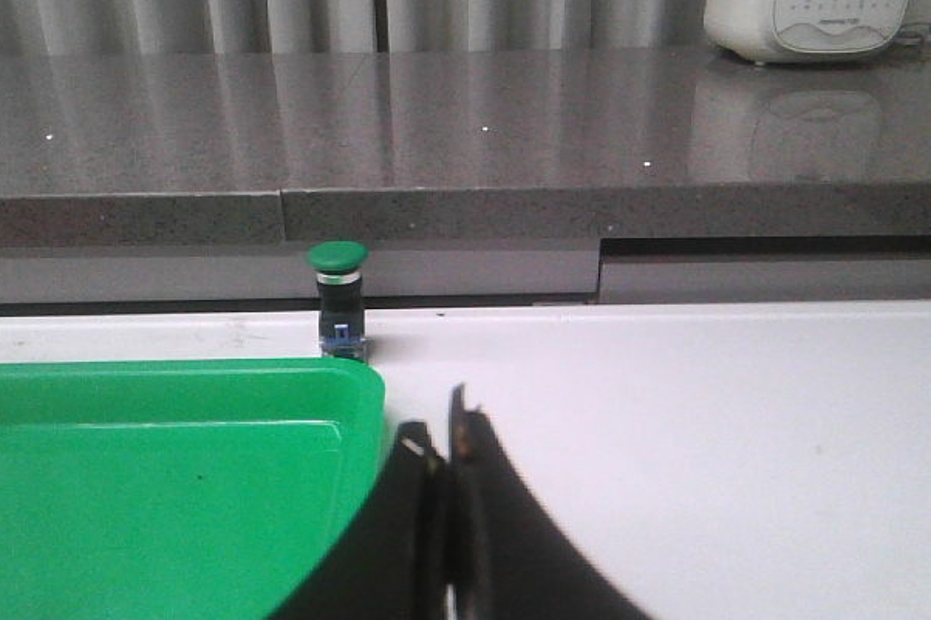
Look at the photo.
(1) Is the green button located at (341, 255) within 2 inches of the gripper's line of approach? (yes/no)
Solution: no
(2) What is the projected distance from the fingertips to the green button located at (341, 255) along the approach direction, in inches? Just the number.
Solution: 14
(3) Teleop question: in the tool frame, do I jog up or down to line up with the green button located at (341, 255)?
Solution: down
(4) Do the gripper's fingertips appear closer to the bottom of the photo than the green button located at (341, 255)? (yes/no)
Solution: yes
